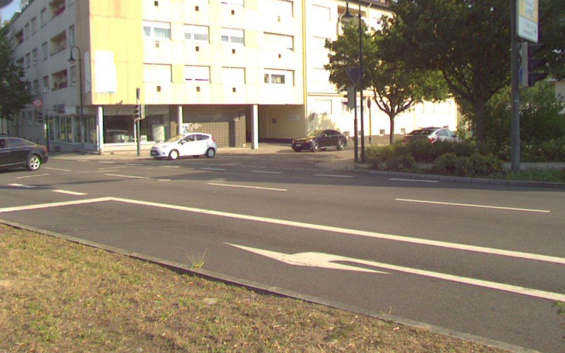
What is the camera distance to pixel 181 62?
3447cm

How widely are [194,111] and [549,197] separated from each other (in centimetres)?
2984

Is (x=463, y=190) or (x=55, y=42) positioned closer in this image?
(x=463, y=190)

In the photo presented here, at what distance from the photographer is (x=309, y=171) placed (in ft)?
62.8

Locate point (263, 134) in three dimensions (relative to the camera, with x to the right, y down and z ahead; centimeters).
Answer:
(-177, -375, 4647)

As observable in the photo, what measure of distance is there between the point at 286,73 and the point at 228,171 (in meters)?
22.9

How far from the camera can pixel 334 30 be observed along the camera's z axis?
1758 inches

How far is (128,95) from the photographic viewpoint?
107 feet

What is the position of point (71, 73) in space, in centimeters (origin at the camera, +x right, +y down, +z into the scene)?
(-1506, -714, 3610)

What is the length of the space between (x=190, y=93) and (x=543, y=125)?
23209 millimetres

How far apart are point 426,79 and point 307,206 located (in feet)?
56.0

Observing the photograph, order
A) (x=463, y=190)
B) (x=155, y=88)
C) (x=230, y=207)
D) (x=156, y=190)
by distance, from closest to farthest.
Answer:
(x=230, y=207) < (x=463, y=190) < (x=156, y=190) < (x=155, y=88)

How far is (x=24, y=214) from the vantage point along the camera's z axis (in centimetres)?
970

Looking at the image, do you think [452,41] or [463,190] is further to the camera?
[452,41]

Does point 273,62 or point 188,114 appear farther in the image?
point 273,62

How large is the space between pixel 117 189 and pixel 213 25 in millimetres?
24360

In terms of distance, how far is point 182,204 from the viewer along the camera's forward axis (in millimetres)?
10731

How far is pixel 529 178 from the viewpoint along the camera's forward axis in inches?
511

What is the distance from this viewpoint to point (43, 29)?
139 feet

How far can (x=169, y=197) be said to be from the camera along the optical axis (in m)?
11.9

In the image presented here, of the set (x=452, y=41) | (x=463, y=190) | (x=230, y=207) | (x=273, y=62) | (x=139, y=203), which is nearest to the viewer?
(x=230, y=207)

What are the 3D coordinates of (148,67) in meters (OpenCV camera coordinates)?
(-8.86, -6.99, 33.28)

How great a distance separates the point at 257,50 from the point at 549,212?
3136 centimetres
